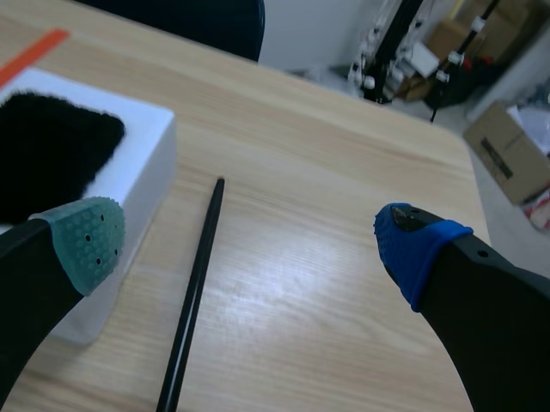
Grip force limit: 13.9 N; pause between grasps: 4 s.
i need the depth for the rod seen at [193, 284] -> Approximately 26.0 centimetres
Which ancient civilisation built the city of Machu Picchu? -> Machu Picchu was built by the Inca.
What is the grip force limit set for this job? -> 13.9 N
Say the depth of the surface at [432, 242]. -> Approximately 8.9 centimetres
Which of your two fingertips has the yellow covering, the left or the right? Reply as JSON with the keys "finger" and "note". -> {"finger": null, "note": "Neither covering is yellow; the left one is teal green and the right one is blue."}
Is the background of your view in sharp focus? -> No, the background looks blurry.
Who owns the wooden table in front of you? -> Can't tell from the photo.
